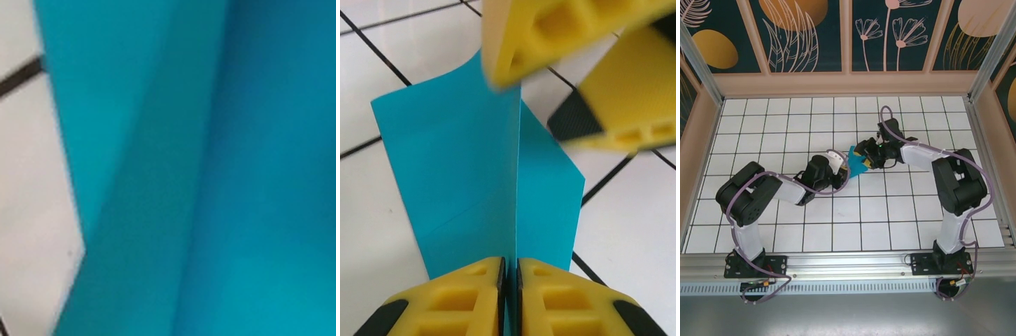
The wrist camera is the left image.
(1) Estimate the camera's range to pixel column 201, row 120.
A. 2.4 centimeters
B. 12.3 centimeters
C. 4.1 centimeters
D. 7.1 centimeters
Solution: B.
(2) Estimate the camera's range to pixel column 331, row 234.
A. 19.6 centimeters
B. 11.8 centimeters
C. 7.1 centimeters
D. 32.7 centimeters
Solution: B.
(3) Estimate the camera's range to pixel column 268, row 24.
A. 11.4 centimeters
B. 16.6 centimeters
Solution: A.
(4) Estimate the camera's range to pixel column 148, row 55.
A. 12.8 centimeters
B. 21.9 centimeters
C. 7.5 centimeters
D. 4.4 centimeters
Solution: A.
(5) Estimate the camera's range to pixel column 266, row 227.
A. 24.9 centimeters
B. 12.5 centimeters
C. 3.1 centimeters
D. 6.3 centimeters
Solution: B.
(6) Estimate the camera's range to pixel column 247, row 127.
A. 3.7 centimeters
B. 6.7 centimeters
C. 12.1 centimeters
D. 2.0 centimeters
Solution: C.
